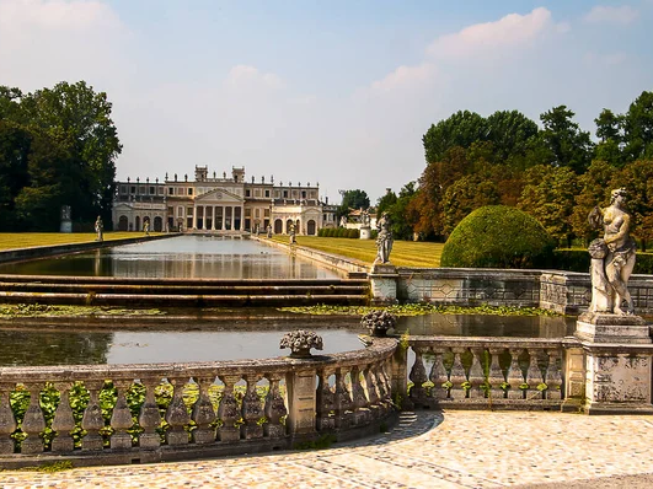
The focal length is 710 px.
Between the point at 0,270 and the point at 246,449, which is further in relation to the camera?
the point at 0,270

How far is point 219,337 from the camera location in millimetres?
13305

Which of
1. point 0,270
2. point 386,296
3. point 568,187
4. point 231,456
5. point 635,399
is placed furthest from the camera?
point 568,187

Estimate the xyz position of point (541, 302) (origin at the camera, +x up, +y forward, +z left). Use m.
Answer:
(-1.58, 19.37, -5.83)

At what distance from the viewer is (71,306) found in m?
17.0

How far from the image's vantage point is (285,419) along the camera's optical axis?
6.45 m

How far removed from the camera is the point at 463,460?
607 centimetres

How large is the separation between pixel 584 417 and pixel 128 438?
16.4ft

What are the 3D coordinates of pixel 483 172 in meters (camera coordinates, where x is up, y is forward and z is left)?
(6.46, 64.24, -14.15)

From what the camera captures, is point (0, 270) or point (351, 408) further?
point (0, 270)

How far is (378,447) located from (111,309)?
11762 mm

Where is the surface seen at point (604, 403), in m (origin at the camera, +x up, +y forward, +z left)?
(-1.80, 8.09, -3.14)

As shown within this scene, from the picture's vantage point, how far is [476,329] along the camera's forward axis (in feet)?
48.8

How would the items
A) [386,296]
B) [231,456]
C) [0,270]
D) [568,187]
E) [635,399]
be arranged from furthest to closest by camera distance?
[568,187] → [0,270] → [386,296] → [635,399] → [231,456]

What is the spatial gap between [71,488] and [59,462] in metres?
0.64

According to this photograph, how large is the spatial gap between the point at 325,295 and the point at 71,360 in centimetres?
924

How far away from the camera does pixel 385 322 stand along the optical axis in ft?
26.7

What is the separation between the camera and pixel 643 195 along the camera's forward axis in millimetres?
45282

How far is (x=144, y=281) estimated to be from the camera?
1851 cm

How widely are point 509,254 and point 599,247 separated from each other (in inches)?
544

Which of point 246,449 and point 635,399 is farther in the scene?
point 635,399

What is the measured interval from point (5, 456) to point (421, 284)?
1476 cm

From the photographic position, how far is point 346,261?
28226mm
